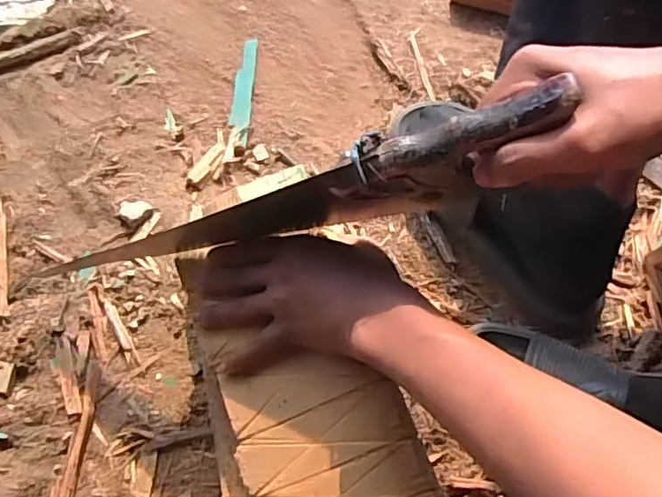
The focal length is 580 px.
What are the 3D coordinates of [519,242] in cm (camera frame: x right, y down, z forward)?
(16.1, -0.5, 49.7)

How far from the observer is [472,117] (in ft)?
0.93

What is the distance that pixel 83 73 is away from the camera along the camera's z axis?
64.0 centimetres

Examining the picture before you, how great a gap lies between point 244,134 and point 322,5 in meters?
0.18

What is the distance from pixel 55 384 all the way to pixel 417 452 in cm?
35.0

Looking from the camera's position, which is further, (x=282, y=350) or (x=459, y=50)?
(x=459, y=50)

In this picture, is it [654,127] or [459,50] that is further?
[459,50]

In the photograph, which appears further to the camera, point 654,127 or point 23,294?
point 23,294

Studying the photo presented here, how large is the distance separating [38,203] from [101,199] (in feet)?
0.22

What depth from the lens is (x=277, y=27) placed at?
655mm

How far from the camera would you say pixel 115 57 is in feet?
2.12

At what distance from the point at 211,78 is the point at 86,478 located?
0.42 metres

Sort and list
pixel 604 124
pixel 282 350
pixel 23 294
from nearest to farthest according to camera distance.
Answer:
pixel 604 124 → pixel 282 350 → pixel 23 294

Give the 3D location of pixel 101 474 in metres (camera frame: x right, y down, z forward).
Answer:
(-0.202, 0.199, 0.516)

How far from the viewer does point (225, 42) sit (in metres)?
0.65

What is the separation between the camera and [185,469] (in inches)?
20.39

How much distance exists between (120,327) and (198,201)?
14.3cm

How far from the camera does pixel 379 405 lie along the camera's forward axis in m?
0.38

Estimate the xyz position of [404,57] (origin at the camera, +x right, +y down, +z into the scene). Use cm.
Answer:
(8.1, -21.0, 64.1)

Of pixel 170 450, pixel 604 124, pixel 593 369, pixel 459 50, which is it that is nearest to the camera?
pixel 604 124

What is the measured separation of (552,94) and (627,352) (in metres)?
0.35

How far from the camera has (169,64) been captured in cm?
64.6

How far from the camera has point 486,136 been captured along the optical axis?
11.06 inches
